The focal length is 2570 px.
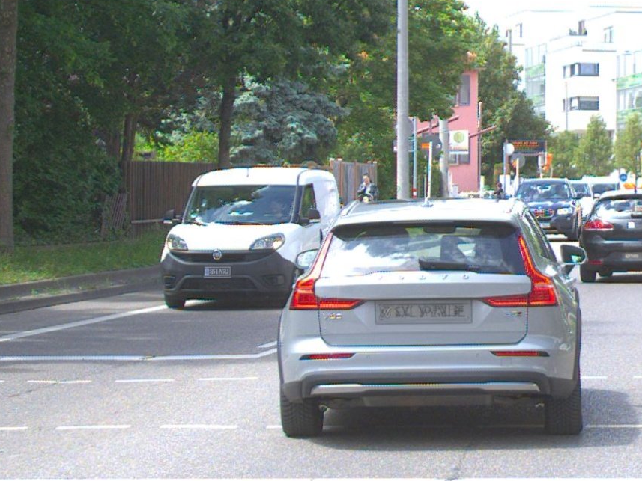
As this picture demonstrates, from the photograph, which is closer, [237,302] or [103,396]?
[103,396]

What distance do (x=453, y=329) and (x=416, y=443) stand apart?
102 centimetres

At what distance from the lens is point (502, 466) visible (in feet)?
47.1

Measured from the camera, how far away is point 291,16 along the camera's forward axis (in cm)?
4856

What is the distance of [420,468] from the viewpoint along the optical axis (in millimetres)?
14243

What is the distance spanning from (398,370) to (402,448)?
82 centimetres

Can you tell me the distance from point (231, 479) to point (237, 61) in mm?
36159

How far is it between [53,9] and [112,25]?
801cm

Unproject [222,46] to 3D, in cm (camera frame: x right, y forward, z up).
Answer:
(-192, 5034, 379)

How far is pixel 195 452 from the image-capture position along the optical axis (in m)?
15.1

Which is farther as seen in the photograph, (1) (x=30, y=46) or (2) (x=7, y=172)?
(2) (x=7, y=172)

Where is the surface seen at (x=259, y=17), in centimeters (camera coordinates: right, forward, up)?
(-120, 4983, 431)

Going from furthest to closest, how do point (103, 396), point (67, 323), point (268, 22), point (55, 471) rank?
point (268, 22) > point (67, 323) > point (103, 396) > point (55, 471)

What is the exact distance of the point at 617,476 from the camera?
13.7m

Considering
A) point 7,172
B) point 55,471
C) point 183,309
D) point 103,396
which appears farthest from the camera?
point 7,172

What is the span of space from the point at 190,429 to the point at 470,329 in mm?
2638

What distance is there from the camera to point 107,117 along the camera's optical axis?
174 ft

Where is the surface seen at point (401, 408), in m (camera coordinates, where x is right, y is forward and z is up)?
(0.47, 15.04, -0.98)

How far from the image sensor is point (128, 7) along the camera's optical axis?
47.1 meters

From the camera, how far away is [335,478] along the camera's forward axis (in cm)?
1374

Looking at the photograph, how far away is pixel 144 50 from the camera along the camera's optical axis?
50.4m

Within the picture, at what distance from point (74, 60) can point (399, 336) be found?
120ft
